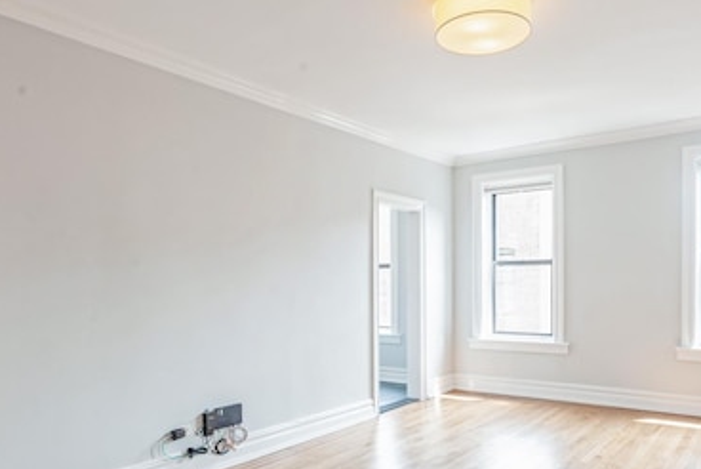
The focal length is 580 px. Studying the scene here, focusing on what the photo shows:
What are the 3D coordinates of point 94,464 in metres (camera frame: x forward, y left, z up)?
(3.32, 1.42, -1.30)

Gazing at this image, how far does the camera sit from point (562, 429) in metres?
4.65

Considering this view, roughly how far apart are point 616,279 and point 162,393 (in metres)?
4.24

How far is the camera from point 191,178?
3960 mm

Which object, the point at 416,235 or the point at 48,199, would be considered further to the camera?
the point at 416,235

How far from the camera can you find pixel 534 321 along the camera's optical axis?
6.19 m

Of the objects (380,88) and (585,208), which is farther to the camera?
(585,208)

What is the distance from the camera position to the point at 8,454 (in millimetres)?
2995

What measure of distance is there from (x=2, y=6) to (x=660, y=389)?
223 inches

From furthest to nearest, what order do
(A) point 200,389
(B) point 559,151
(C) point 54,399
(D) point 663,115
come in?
(B) point 559,151
(D) point 663,115
(A) point 200,389
(C) point 54,399

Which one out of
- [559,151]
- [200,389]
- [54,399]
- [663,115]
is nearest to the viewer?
[54,399]

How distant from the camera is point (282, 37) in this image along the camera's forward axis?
3.56 metres

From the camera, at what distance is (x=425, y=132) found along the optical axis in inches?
221

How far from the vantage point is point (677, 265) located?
5164mm

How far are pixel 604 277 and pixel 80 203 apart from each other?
4605 mm

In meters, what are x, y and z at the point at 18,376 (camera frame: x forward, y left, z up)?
(3.06, 1.66, -0.73)

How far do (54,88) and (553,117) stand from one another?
149 inches

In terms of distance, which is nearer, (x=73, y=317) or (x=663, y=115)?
(x=73, y=317)

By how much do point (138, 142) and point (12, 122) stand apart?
0.68 meters

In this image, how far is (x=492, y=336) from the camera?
21.1 ft

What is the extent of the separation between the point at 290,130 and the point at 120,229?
1.65m

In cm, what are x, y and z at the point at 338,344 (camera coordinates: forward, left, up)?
(499, 9, -95)

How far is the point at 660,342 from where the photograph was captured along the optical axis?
205 inches
